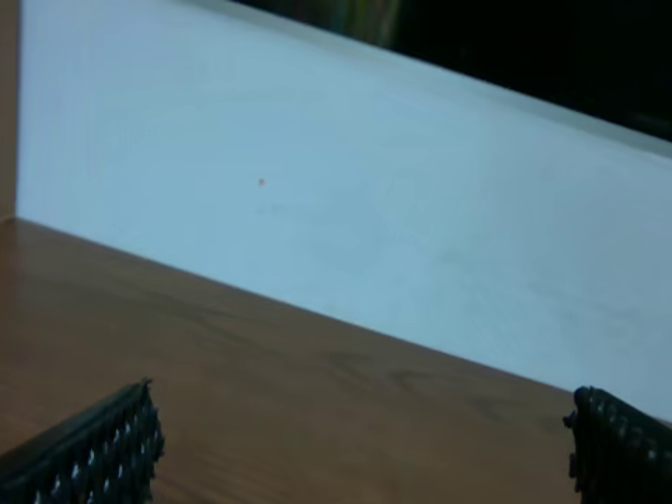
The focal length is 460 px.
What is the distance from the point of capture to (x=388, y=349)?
0.639 m

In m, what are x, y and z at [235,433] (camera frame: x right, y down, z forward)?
(-0.093, 0.171, 0.437)

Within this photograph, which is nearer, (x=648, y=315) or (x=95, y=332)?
(x=95, y=332)

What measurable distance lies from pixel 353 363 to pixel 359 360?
0.012 m

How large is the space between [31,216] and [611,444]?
79.8 cm

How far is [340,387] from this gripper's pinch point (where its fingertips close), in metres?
0.460

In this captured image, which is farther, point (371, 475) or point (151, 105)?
point (151, 105)

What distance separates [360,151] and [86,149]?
378mm

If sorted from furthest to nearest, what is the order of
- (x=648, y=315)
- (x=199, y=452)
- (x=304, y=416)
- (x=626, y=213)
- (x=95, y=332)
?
(x=648, y=315) > (x=626, y=213) > (x=95, y=332) > (x=304, y=416) > (x=199, y=452)

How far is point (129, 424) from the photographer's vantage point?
0.085 m

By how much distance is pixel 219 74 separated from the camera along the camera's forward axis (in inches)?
23.23

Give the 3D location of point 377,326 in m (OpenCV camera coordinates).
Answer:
(0.062, 0.111, 0.671)

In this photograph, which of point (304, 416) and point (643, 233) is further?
point (643, 233)

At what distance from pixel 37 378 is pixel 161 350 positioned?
0.115 m

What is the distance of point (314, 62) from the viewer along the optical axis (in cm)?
56.7

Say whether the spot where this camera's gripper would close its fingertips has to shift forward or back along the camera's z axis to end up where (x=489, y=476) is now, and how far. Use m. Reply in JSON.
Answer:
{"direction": "forward", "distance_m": 0.364}

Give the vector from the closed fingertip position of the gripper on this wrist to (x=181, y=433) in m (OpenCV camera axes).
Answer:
(-0.146, 0.129, 0.326)

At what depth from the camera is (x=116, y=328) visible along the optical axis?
0.535 meters

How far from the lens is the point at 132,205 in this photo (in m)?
0.668

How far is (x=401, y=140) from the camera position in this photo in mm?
581

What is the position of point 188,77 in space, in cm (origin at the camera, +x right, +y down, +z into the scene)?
(-18.7, -22.3, 59.8)

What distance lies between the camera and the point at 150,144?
63.5 cm

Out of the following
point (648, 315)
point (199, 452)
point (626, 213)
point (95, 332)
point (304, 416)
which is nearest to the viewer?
point (199, 452)

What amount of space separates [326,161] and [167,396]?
336 millimetres

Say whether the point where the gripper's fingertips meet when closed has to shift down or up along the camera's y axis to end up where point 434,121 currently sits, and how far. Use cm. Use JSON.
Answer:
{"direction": "up", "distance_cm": 20.0}

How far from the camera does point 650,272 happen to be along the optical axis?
1.923 ft

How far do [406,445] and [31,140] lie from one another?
63.8 centimetres
